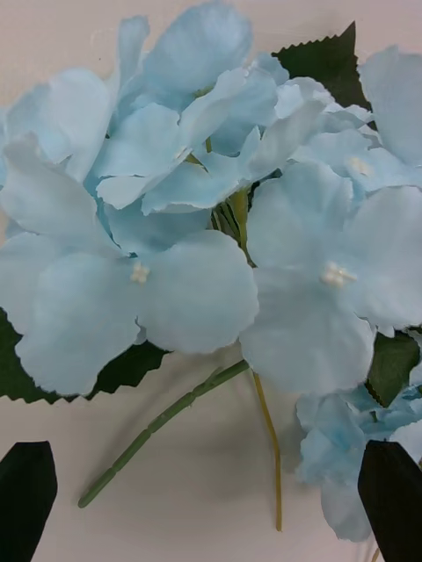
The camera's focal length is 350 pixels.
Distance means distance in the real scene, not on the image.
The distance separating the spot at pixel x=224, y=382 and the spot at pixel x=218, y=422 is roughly 3 cm.
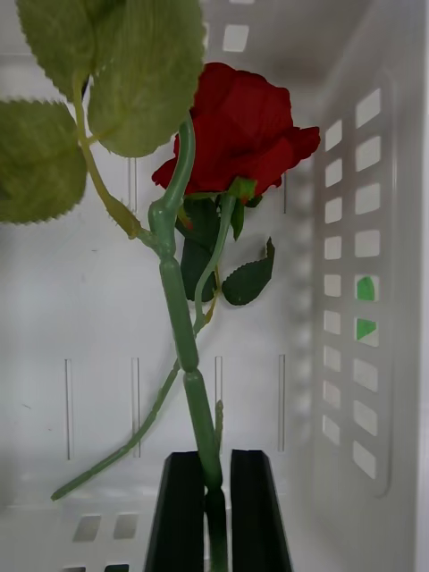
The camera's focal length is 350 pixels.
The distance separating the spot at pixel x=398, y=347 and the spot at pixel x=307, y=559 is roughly 15 cm.
